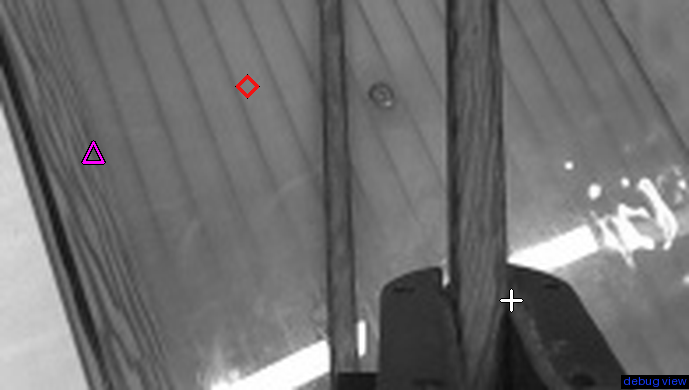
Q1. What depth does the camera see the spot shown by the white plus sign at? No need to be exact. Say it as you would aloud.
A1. Four inches

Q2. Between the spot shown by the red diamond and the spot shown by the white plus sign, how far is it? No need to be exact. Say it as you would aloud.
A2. Five inches

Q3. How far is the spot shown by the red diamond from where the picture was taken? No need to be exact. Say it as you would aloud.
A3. Eight inches

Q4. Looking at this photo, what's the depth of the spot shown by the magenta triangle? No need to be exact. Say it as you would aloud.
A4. Eight inches

